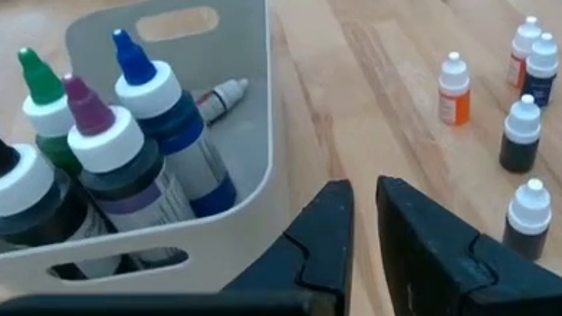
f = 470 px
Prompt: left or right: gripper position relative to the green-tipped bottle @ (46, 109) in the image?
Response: right

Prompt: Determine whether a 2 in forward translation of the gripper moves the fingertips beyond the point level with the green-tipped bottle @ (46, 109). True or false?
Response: False.

